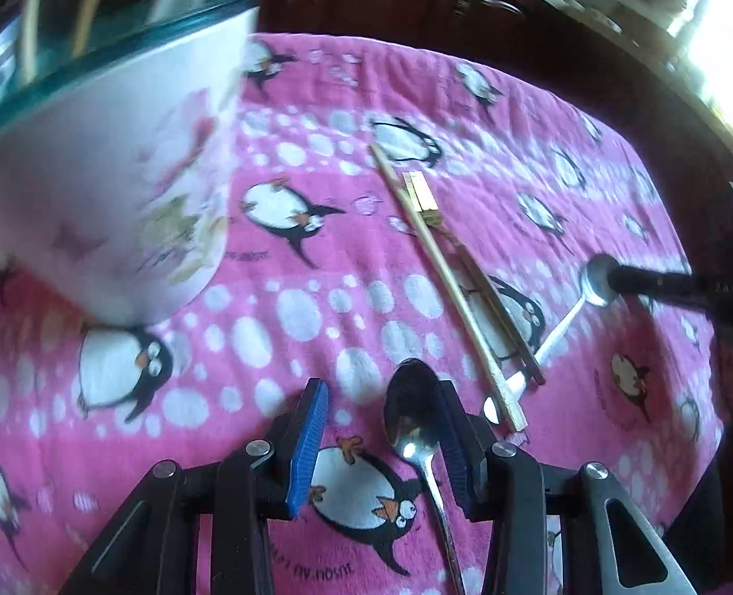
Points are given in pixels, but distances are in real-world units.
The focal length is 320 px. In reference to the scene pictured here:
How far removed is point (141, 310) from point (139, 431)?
0.048m

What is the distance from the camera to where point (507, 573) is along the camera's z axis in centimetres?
3.6

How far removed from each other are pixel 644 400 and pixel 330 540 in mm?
216

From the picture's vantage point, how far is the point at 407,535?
96 millimetres

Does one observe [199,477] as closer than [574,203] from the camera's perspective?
Yes

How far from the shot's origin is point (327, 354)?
0.420 feet

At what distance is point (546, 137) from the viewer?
10.25 inches

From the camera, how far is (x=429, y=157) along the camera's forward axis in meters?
0.211

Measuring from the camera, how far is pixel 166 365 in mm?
109

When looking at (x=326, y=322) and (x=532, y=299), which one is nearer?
(x=326, y=322)

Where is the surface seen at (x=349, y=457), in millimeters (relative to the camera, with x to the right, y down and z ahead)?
(-7, 60, 109)

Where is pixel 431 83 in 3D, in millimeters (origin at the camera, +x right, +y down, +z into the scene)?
(51, -176, 217)

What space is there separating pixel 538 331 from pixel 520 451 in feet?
0.349

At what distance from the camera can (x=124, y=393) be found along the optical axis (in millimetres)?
97

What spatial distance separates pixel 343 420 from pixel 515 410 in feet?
0.257

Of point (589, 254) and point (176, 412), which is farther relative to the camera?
point (589, 254)

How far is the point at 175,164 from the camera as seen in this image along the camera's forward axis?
0.221 feet

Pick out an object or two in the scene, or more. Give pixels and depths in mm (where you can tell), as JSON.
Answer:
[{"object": "gold fork", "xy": [425, 197], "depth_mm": 186}, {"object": "pink penguin cloth", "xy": [331, 265], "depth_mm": 149}, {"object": "cup", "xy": [113, 182]}, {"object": "steel spoon", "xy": [412, 416], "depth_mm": 114}]
